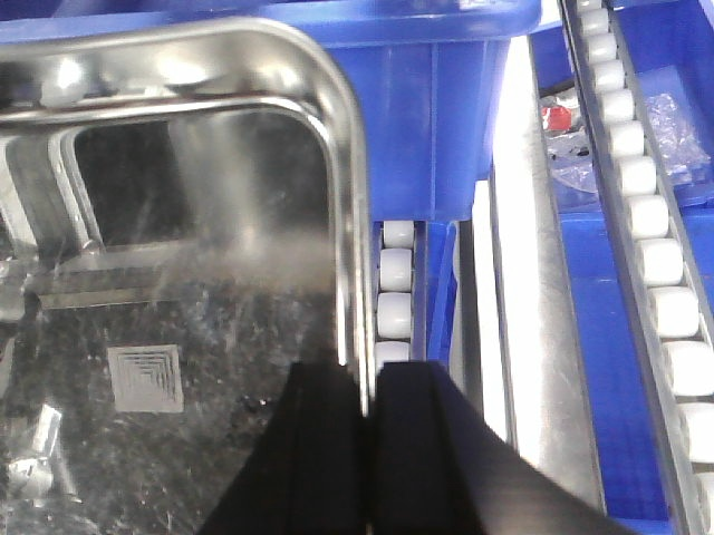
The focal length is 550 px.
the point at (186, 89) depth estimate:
17cm.
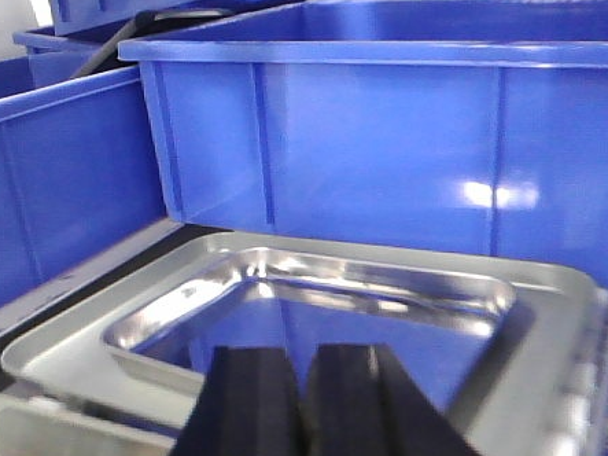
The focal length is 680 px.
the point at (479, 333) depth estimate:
44cm.
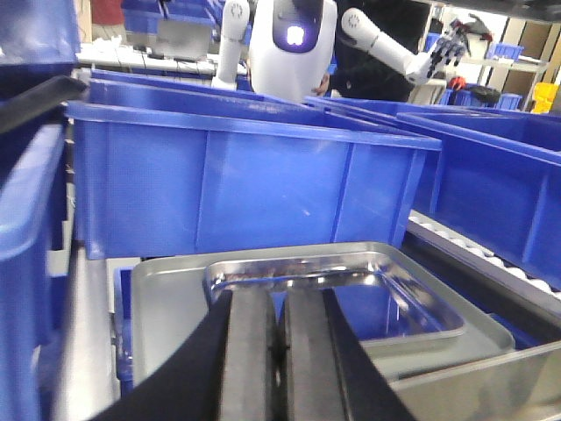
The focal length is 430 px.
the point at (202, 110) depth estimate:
85cm.
